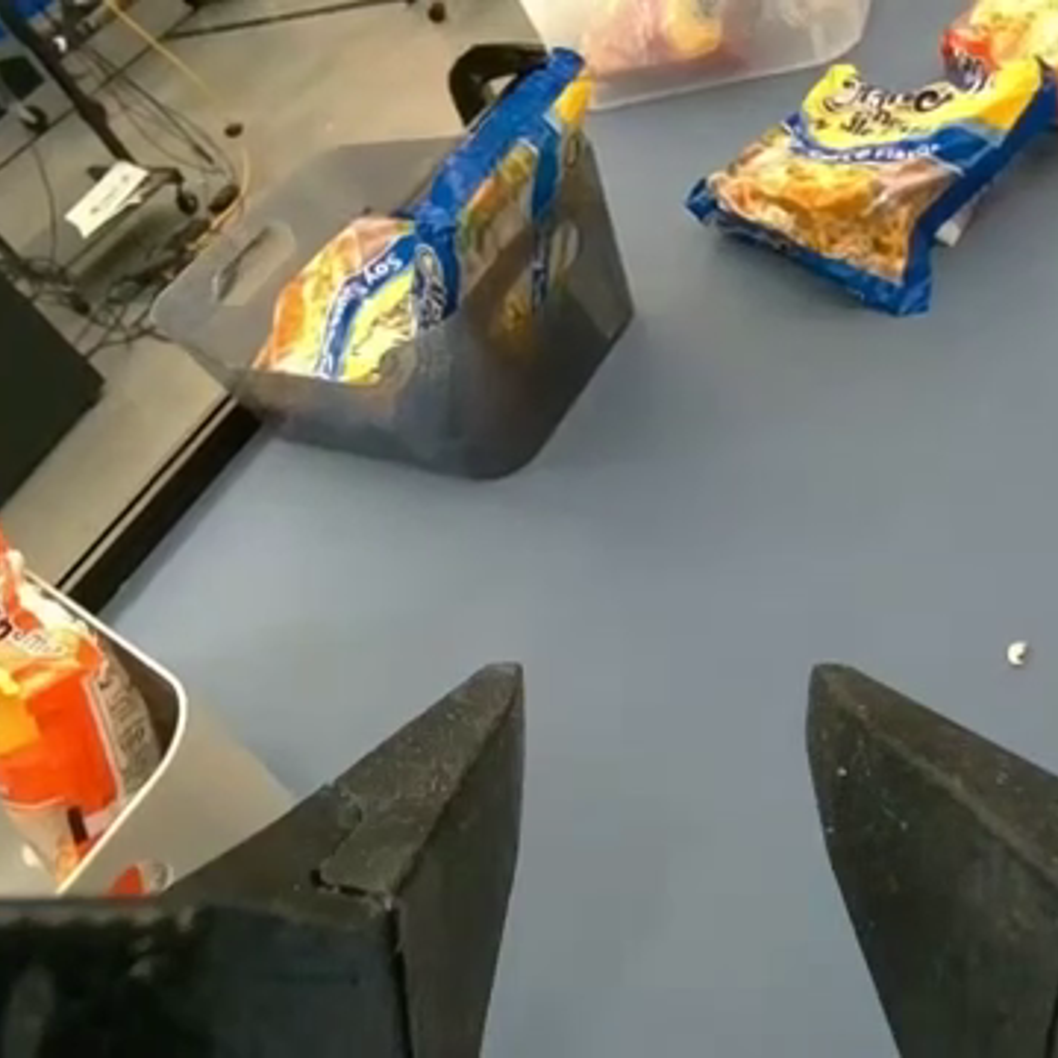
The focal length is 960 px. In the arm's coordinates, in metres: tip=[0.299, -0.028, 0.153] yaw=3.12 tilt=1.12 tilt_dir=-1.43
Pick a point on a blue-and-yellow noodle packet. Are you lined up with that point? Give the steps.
Blue-and-yellow noodle packet: pixel (380, 283)
Where the gripper would land if it went straight down: below the picture
Offset right in the picture ≈ -0.153 m
Offset up in the picture ≈ 0.345 m
Picture right, in the arm's axes = (cos(yaw), sin(yaw)) = (cos(3.12), sin(3.12)) = (-1.000, 0.022)
Picture up, in the arm's axes = (-sin(yaw), cos(yaw)) = (-0.022, -1.000)
Move = offset right × picture right + offset up × picture up = -0.153 × (-1.000, 0.022) + 0.345 × (-0.022, -1.000) = (0.145, -0.348) m
Goal = tip + move = (0.299, -0.028) + (0.145, -0.348) = (0.444, -0.376) m
Distance to move = √(0.145² + (-0.348)²) = 0.377 m
Lined up (within 0.02 m)? 0.377 ≥ 0.02, so no
